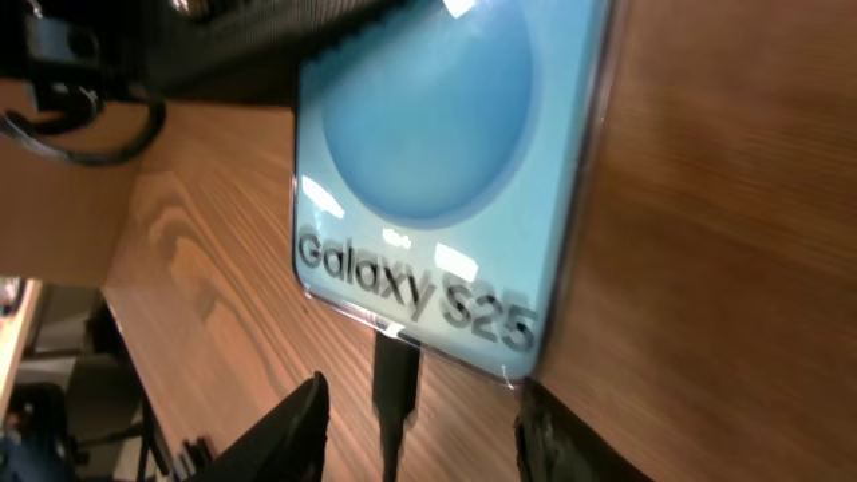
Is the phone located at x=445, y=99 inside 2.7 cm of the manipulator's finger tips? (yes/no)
no
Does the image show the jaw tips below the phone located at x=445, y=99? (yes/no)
yes
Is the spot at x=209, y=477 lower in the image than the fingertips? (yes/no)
yes
